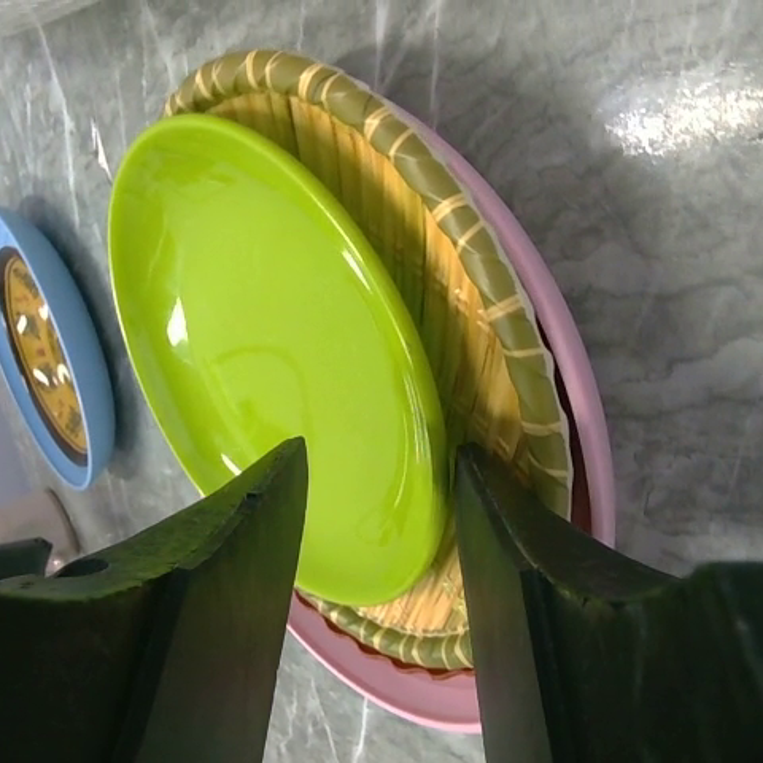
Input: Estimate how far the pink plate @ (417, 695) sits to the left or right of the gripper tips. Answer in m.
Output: Right 0.011 metres.
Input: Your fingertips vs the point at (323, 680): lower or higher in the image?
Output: Higher.
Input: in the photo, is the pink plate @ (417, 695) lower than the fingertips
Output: Yes.
